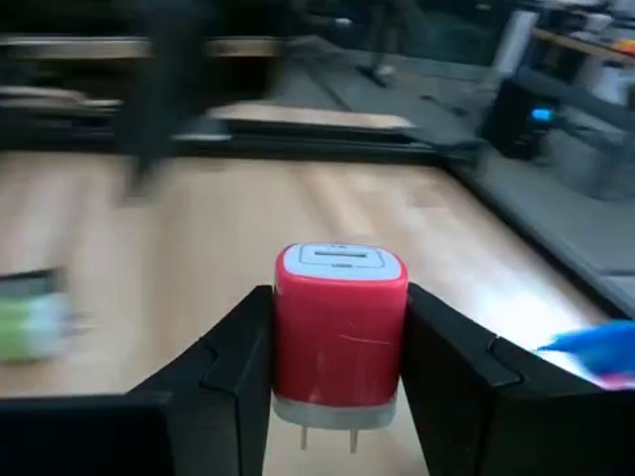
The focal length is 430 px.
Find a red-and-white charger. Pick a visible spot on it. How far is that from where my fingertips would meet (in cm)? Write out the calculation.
Where the fingertips would meet: at (344, 307), depth ≈ 10.9 cm
Red-and-white charger: at (339, 340), depth ≈ 9.1 cm
Forward = object depth - fingertip depth = 9.1 - 10.9 = -1.8 cm
Right of the fingertips ≈ -0.3 cm
Down from the fingertips ≈ 0.4 cm
Total distance = √(forward² + right² + down²) = √((-1.8)² + (-0.3)² + 0.4²) = 1.9 cm
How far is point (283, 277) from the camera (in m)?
0.09
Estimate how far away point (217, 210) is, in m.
0.39
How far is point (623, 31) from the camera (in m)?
3.05
